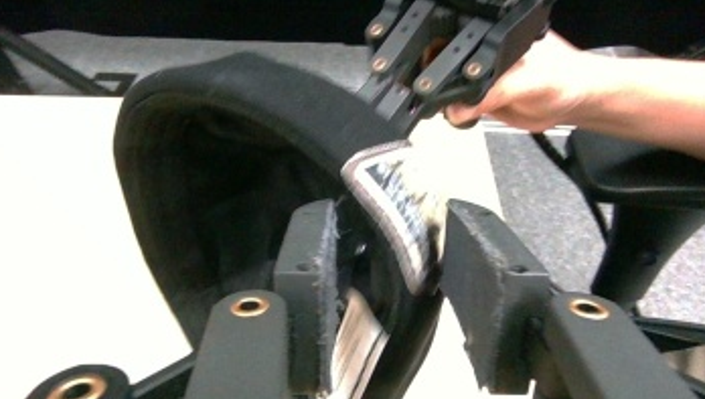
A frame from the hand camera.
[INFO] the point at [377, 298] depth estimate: 0.12 metres.
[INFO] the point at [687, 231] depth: 0.44 metres.
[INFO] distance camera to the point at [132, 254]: 0.32 metres.
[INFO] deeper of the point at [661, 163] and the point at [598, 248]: The point at [598, 248].
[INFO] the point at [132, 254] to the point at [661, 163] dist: 0.43 metres.
